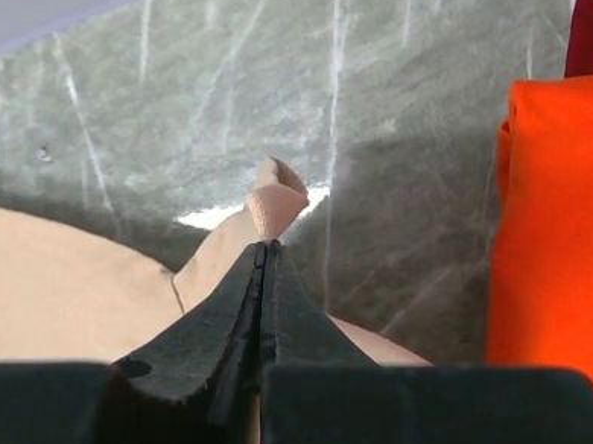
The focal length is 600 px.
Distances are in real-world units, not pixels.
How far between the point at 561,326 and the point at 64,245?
0.35 meters

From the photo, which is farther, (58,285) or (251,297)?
(58,285)

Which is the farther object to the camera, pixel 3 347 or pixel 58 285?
pixel 3 347

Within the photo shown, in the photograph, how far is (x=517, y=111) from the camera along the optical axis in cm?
24.5

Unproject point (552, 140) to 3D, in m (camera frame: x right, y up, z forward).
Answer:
(0.103, 0.033, 0.240)

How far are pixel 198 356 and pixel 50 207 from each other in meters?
0.43

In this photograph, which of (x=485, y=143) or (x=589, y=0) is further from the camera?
(x=485, y=143)

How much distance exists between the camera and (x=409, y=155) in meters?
0.35

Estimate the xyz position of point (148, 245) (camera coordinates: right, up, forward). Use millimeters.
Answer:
(-108, -17, 437)

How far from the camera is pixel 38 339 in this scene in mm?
487

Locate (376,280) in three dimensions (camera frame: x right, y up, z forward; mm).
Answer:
(49, -35, 369)

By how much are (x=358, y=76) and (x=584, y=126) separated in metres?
0.15

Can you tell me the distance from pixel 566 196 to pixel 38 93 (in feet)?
1.30

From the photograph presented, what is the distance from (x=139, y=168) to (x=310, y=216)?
139 millimetres

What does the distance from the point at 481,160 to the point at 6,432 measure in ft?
1.08

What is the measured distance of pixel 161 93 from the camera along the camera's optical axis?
418mm

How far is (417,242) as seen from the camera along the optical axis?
0.36 metres

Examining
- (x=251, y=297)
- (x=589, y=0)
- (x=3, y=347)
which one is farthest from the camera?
(x=3, y=347)

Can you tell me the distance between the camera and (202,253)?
401 mm

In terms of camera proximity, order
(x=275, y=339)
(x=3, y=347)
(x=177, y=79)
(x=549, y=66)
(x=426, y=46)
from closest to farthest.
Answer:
(x=275, y=339) < (x=549, y=66) < (x=426, y=46) < (x=177, y=79) < (x=3, y=347)

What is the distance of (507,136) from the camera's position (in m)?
0.28

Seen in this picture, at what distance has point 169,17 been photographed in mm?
408

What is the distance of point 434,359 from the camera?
36.0 centimetres
